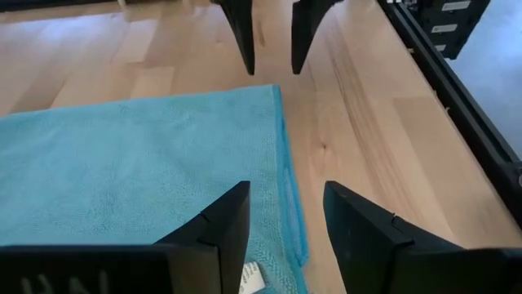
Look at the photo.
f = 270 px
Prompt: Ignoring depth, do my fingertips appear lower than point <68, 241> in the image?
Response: No.

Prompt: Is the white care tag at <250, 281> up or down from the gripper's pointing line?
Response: Move the gripper down.

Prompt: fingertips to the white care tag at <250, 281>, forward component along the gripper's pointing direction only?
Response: About 4.0cm.

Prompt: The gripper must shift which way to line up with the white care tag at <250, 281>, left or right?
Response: I'm going with left.

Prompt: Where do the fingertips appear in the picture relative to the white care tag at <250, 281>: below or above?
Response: The fingertips appear above the white care tag at <250, 281> in the picture.

